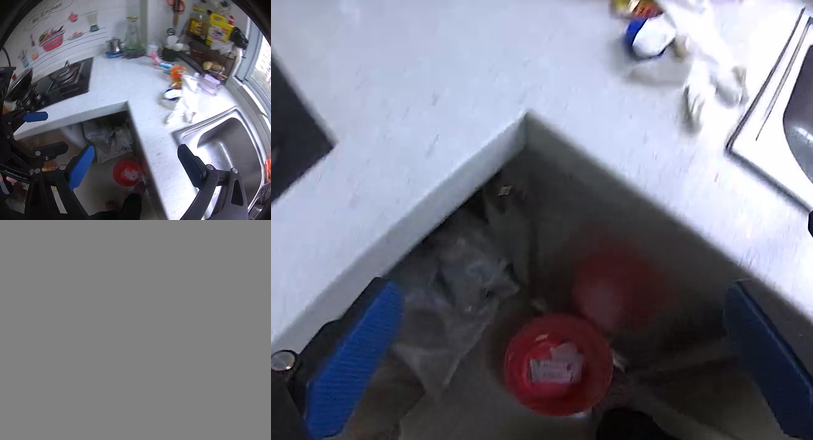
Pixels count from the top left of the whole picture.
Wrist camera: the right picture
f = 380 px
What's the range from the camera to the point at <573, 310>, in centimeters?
73.9
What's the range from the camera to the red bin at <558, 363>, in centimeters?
87.3
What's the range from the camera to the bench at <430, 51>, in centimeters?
30.8
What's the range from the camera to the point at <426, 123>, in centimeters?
27.2
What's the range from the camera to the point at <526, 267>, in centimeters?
69.8
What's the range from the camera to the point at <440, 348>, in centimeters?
78.0
